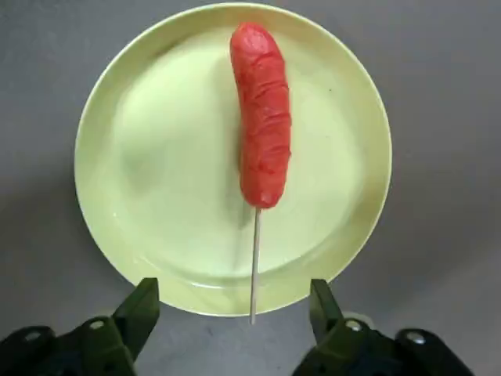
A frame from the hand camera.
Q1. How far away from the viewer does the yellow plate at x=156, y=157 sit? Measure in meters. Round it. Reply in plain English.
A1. The depth of the yellow plate is 0.18m.

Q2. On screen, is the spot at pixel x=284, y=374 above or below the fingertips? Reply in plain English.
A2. In the image, the spot at pixel x=284, y=374 is below the fingertips.

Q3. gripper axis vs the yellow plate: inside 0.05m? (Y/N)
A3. N

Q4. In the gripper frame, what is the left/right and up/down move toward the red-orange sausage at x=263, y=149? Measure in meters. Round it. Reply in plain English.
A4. For a straight-on approach to the red-orange sausage, shift the end effector 0.01m right and 0.07m up.

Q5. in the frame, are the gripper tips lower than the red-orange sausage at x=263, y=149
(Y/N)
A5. Y.

